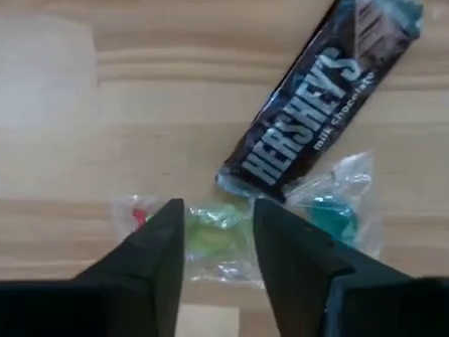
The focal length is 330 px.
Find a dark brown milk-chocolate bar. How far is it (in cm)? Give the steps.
Position in the image: (368, 29)
Edges: (289, 70), (352, 119)
Size in the image = √((352 − 289)² + (119 − 70)²) = 80 px
Actual size ≈ 2.9 cm
Depth = focal length × actual size ÷ size in the image = 330 × 2.9 ÷ 80 = 12.0 cm
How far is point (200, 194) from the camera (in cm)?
14.0
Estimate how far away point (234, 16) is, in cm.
11.8
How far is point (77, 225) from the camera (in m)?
0.153
